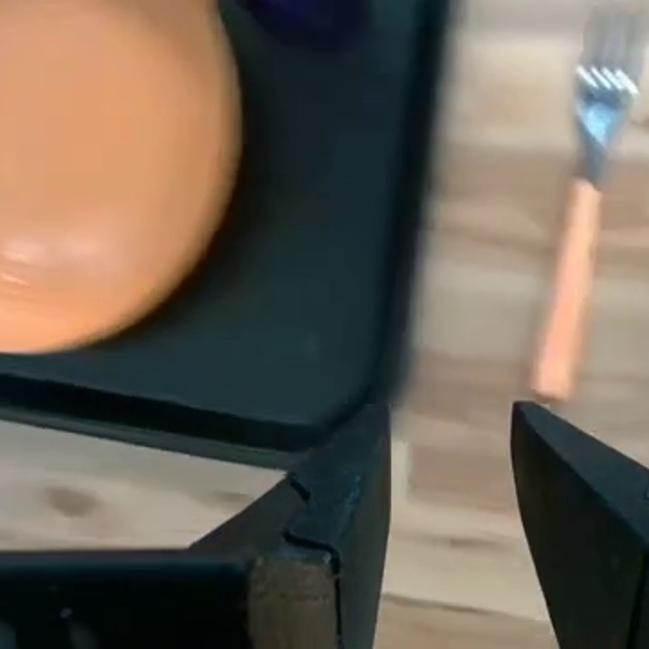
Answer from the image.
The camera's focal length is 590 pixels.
[request] Do I correct left or right to get aligned with the black tray seen at (x=265, y=354)?
A: left B: right
[reply] A
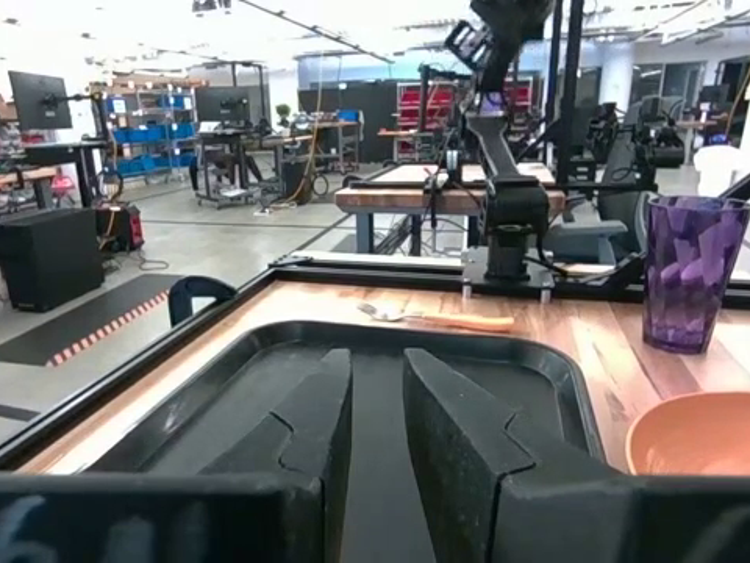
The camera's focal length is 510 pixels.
[request] Do I correct left or right to get aligned with the black tray seen at (x=525, y=372)?
A: left B: right
[reply] B
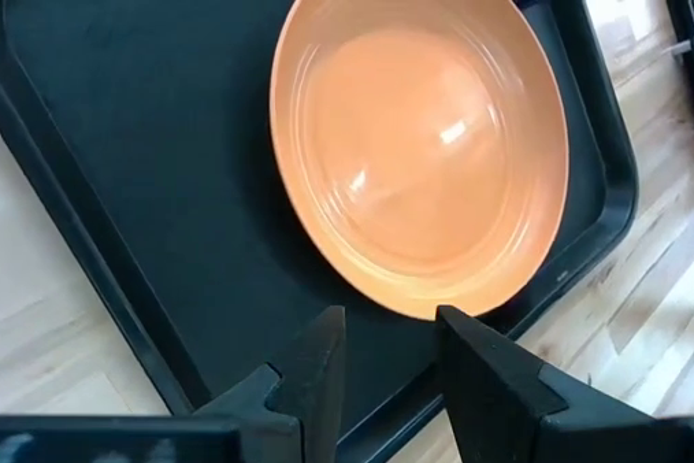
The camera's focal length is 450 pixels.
[request] Do I correct left or right to get aligned with the black tray seen at (x=122, y=82)?
A: right B: left
[reply] B
